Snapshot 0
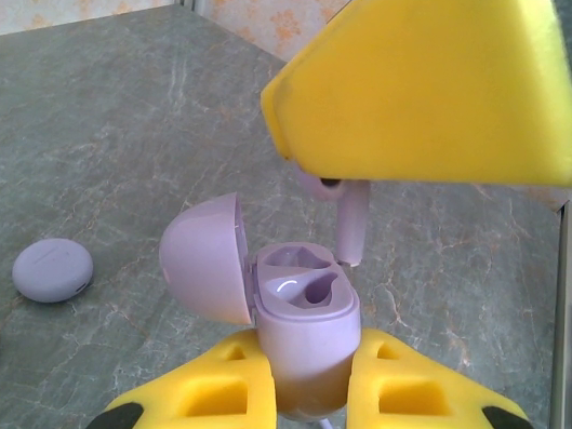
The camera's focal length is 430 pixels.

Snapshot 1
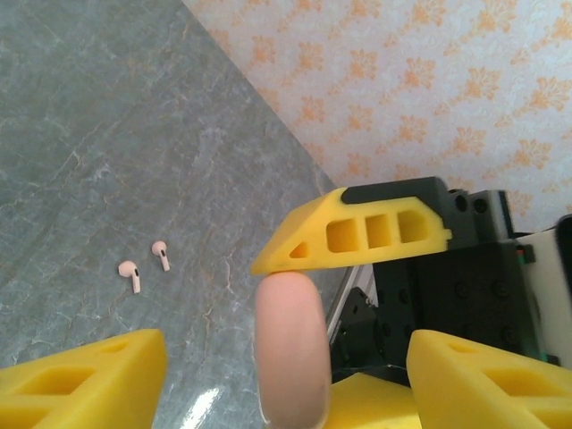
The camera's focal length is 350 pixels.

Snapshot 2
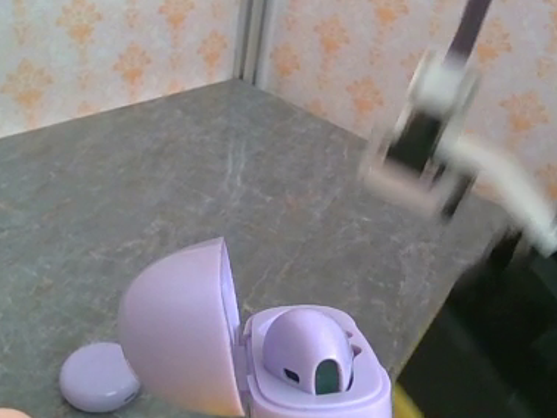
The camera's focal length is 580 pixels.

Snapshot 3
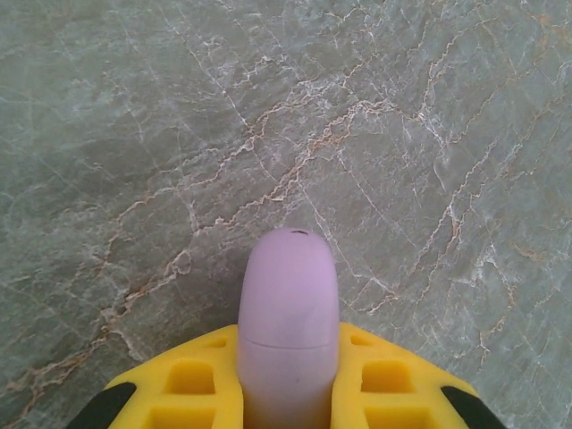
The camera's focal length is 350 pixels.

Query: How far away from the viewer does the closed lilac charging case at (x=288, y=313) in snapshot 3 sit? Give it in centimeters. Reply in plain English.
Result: The closed lilac charging case at (x=288, y=313) in snapshot 3 sits about 6.3 centimetres away.
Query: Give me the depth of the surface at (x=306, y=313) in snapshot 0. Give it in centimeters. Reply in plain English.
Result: It's 7.7 centimetres away.
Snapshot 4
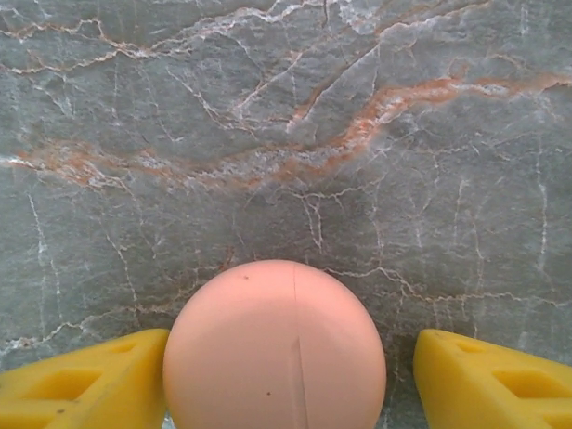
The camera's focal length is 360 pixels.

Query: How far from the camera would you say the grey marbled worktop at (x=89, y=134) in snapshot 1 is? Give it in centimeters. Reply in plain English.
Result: About 38.6 centimetres from the camera.
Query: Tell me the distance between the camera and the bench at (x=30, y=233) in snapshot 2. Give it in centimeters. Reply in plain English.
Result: It's 49.5 centimetres away.
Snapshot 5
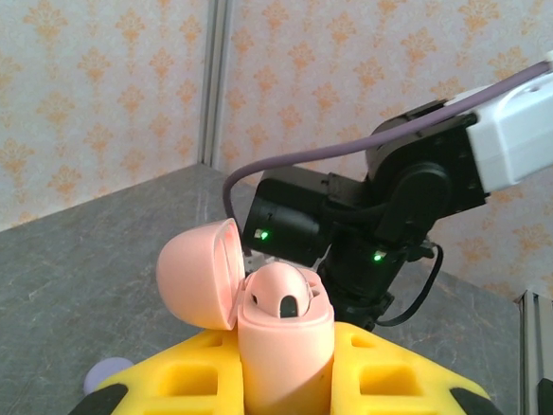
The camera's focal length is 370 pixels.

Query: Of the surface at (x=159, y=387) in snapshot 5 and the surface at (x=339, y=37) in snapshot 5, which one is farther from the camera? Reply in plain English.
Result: The surface at (x=339, y=37) in snapshot 5 sits farther back.
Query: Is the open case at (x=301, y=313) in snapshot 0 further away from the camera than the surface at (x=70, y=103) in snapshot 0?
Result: nope
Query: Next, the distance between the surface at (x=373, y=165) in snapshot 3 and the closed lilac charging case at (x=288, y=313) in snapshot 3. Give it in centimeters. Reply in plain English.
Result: It comes to 9.3 centimetres.
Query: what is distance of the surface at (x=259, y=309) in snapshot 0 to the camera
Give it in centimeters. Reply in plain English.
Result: The surface at (x=259, y=309) in snapshot 0 sits about 7.9 centimetres away.
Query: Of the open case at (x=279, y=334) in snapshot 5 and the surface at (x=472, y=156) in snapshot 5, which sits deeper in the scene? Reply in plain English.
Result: Farther: the surface at (x=472, y=156) in snapshot 5
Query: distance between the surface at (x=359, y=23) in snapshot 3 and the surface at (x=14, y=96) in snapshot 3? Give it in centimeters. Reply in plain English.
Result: Around 12.9 centimetres.
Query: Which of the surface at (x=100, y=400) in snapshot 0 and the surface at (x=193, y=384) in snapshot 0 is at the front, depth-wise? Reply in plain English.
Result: The surface at (x=193, y=384) in snapshot 0.
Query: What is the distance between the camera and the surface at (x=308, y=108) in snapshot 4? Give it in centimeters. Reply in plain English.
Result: It's about 9.0 centimetres away.
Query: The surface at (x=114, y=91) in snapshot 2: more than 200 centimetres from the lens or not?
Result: nope
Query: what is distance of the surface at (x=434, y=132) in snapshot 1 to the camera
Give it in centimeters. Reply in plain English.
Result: Close to 60.4 centimetres.
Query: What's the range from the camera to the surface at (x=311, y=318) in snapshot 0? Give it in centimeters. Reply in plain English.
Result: 7.5 centimetres, roughly.
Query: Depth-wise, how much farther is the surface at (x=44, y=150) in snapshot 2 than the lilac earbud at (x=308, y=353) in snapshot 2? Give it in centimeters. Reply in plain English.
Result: 53.7 centimetres, approximately.
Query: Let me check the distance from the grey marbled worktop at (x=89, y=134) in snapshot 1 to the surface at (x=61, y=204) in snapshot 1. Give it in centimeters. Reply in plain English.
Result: Around 9.4 centimetres, point to point.
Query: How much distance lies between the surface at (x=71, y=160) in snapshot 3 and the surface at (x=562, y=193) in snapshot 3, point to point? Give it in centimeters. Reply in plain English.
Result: About 24.9 centimetres.
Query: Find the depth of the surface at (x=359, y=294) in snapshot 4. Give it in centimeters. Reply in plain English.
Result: Somewhere near 9.3 centimetres.
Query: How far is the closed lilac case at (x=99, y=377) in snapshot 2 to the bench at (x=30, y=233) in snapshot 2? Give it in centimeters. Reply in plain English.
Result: 18.7 centimetres or so.
